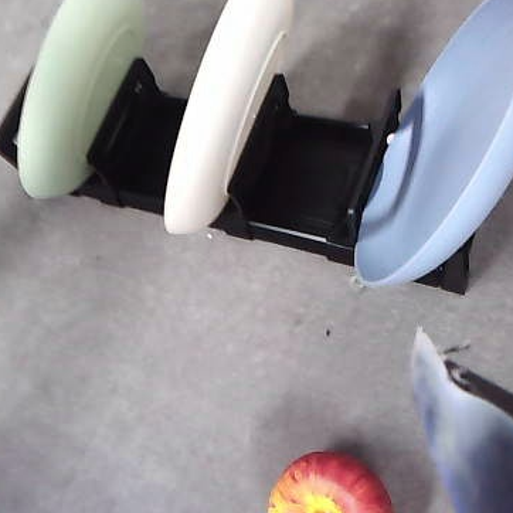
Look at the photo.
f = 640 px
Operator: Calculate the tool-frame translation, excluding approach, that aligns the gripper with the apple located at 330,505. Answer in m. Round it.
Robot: right 0.08, then down 0.20
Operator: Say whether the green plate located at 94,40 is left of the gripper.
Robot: Yes
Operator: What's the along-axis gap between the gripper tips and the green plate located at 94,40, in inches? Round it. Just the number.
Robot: 14
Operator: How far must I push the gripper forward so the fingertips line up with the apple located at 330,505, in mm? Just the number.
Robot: 168
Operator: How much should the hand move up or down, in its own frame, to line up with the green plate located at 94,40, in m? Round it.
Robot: up 0.04
